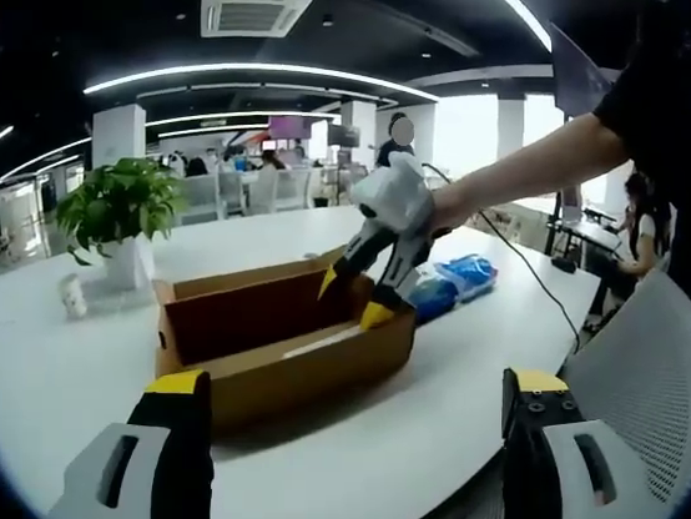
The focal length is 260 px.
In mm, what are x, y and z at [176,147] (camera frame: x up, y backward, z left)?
(2823, -5283, 4322)

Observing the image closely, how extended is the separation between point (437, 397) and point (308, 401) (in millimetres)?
151

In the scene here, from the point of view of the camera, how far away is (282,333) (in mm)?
381

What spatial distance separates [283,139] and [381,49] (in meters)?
2.452

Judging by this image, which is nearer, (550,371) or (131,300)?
(550,371)

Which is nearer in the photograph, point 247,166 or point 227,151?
point 247,166

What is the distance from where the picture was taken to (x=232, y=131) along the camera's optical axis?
5814 millimetres

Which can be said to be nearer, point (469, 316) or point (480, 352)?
point (480, 352)

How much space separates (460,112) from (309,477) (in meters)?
6.020

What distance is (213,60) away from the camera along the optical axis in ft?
9.954

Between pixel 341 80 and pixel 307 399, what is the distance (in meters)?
5.954

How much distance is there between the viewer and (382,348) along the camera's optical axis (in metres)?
0.289

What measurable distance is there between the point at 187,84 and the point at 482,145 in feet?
19.465

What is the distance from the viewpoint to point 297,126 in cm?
320.6

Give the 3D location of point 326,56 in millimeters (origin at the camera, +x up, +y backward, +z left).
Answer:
(3614, -3698, 377)

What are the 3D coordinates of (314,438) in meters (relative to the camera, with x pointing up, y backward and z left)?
(-0.184, -0.226, 0.033)

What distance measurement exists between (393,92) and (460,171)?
2593 mm

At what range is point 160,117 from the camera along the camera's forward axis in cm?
442.3

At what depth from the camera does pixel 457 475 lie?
0.171 m

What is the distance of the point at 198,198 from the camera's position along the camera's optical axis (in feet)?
7.241

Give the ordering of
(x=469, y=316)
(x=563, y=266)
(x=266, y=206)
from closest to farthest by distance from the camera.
(x=469, y=316), (x=563, y=266), (x=266, y=206)

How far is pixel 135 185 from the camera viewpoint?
0.421m

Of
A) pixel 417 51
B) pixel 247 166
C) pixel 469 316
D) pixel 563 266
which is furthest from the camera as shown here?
pixel 247 166
